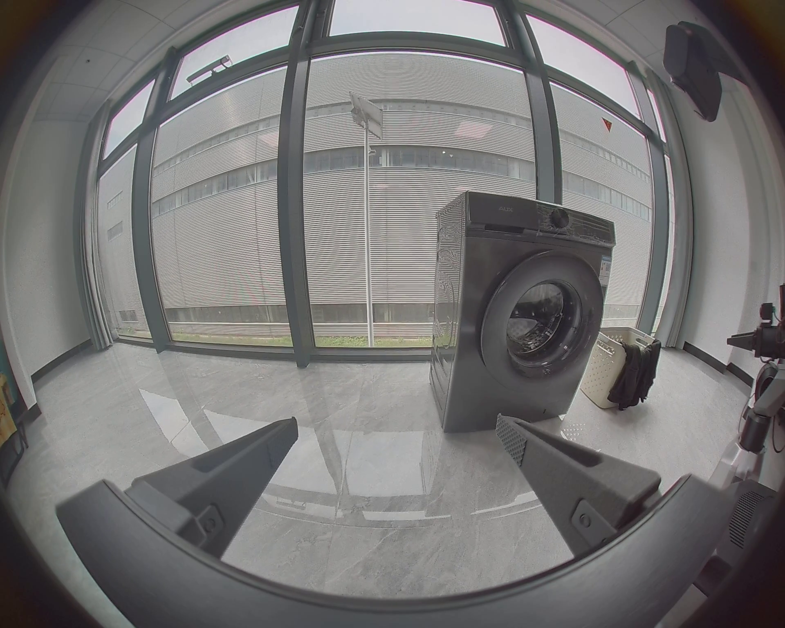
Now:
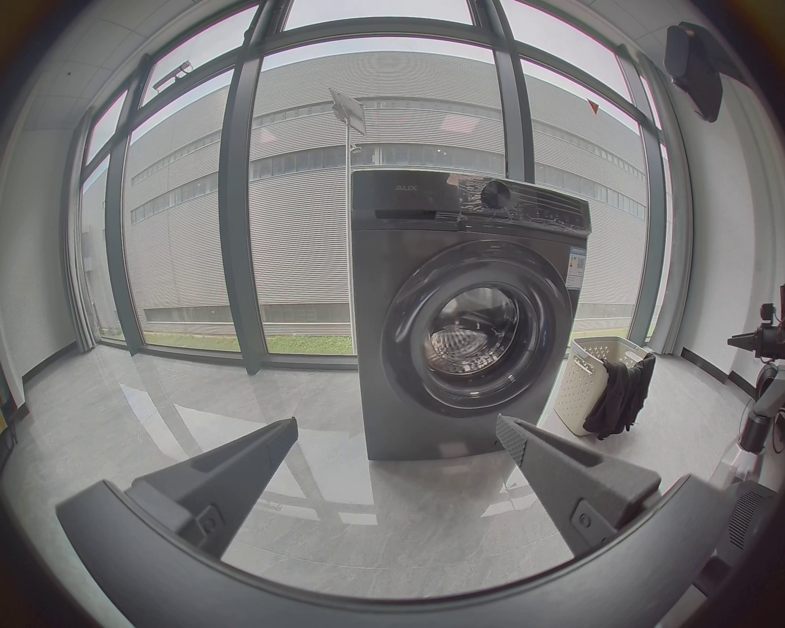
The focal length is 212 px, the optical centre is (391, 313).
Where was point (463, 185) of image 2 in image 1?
[539, 209]
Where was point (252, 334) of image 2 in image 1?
[304, 328]
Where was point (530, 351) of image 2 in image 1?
[575, 331]
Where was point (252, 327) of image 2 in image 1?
[305, 321]
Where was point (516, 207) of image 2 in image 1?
[570, 227]
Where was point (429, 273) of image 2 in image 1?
[521, 271]
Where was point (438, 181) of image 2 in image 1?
[525, 206]
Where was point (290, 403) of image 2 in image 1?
[352, 391]
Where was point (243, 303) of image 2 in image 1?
[297, 297]
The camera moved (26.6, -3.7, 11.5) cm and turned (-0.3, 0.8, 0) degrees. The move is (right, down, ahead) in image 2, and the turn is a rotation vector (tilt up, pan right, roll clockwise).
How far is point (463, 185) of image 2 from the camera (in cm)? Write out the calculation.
In image 1: (539, 209)
Lens distortion: too large to triangulate
Estimated depth ≈ 37.0 cm
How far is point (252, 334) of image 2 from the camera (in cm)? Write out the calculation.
In image 1: (304, 328)
Lens distortion: too large to triangulate
Estimated depth ≈ 108.8 cm
